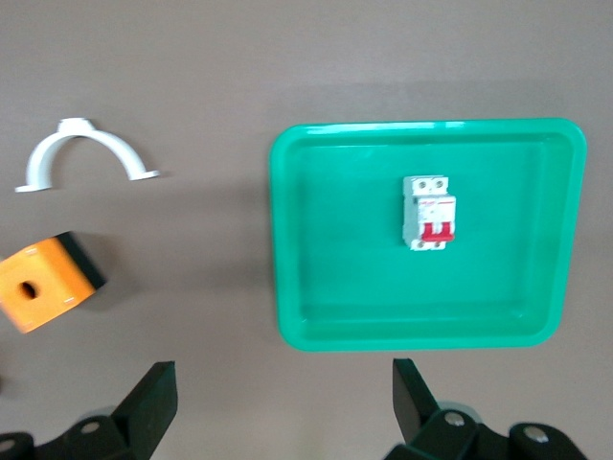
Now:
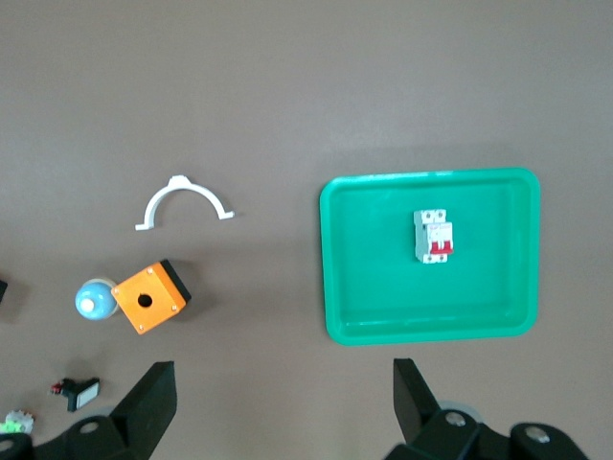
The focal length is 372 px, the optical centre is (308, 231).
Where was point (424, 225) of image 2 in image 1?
[416, 199]
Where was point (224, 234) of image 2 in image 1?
[146, 199]
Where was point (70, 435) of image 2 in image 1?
on the gripper
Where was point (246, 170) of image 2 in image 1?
[171, 111]
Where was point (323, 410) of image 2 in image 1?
[278, 422]
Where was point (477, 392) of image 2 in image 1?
[472, 409]
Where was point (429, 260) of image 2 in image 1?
[420, 246]
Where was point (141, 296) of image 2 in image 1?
[22, 284]
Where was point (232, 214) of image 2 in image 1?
[154, 172]
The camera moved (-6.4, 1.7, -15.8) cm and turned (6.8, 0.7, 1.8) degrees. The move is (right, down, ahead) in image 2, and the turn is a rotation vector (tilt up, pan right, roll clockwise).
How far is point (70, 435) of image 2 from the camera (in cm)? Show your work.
Match in image 1: it moves with the camera, so can't triangulate
Depth ≈ 10.0 cm
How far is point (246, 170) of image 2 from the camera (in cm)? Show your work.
Match in image 1: (171, 111)
Lens distortion: small
Corrected for the turn = (171, 111) rotated by (-6.8, -0.7, -1.8) degrees = (167, 162)
Shift in x = 167 − 246 = -79 px
Pixels from centre = 167 − 308 = -141 px
Depth = (focal length × move right − pixels from centre × move ahead) / shift = (372 × (-6.4) − (-141) × (-15.8)) / (-79) = (-2380.8 − 2227.8) / (-79) = -4608.6 / (-79) = 58.3 cm
